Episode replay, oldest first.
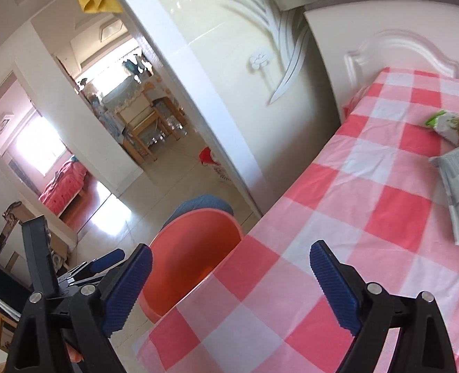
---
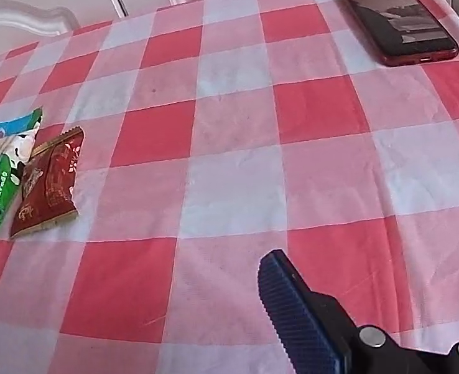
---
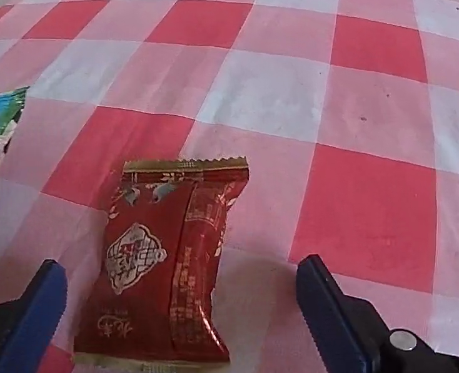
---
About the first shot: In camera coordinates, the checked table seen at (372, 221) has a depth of 158 millimetres.
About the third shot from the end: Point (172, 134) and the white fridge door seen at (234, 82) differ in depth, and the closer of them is the white fridge door seen at (234, 82).
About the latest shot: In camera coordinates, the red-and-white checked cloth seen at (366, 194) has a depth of 148 millimetres.
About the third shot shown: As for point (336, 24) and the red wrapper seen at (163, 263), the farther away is point (336, 24).
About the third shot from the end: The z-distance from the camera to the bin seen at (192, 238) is 436 millimetres.
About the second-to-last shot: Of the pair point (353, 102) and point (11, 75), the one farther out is point (11, 75).
